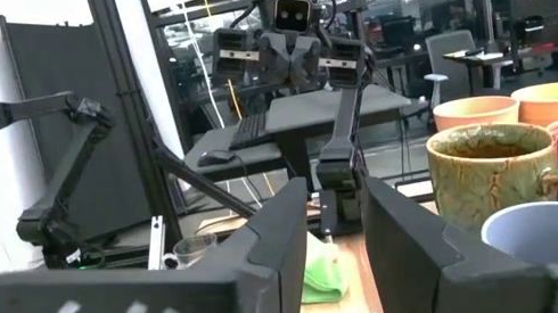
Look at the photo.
Q1. If the hand sits mid-frame, which side of it, left or right, has less room to spare because of the handle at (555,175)?
A1. Right

Q2. Suppose the image is a map with north at the top. Is the mug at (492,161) north of the tan cup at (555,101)?
A2. No

Q3. Viewed upside down, would the tan cup look lower in the photo than the mug?
A3. Yes

Q4. Which gripper side, right or left, should face away from the handle for a sideways push, as the camera sees it?
A4. Left

